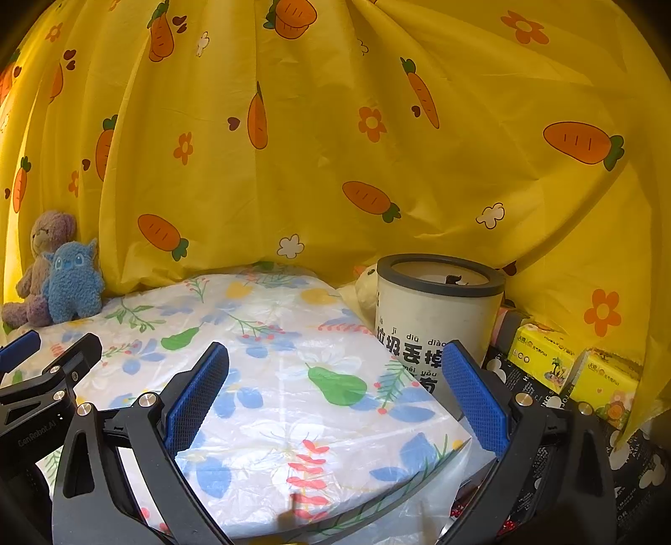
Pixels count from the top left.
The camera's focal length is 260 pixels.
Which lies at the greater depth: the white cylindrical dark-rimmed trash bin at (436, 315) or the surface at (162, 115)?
surface at (162, 115)
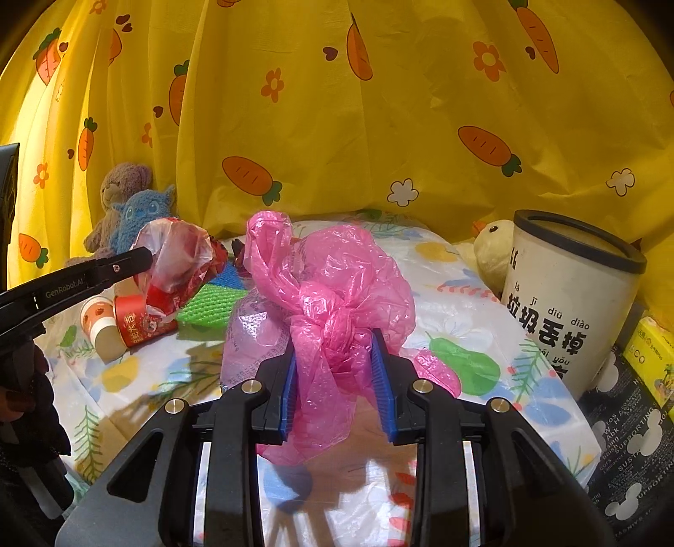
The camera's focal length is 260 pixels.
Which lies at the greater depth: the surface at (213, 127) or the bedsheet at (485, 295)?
surface at (213, 127)
